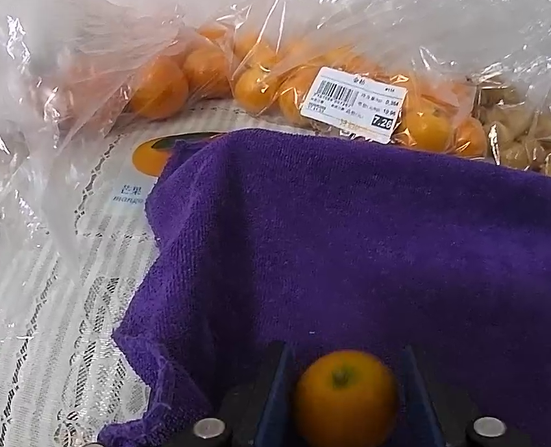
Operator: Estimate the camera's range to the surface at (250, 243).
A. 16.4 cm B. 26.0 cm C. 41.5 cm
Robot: A. 16.4 cm
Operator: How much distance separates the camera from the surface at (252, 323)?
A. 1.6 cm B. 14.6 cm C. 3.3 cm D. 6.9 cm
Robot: B. 14.6 cm
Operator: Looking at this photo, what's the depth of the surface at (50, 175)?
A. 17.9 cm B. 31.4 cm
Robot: A. 17.9 cm
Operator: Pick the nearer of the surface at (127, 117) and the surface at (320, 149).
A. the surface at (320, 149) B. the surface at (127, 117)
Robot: A. the surface at (320, 149)
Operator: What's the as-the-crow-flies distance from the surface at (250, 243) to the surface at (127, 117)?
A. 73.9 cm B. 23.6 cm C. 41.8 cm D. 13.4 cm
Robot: D. 13.4 cm
